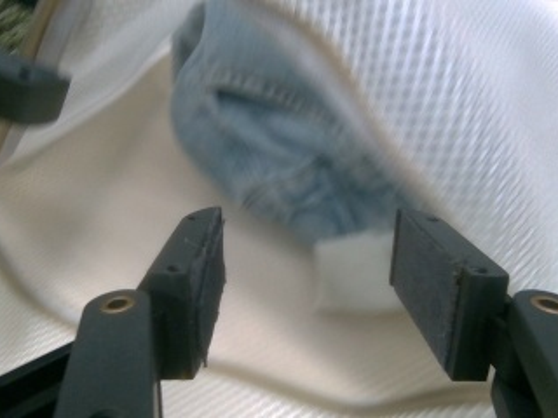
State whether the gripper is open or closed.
open
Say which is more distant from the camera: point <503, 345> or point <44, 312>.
Point <44, 312>
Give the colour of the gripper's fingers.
dark grey or black
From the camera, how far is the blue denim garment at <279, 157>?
About 0.200 m
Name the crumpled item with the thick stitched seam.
a denim garment
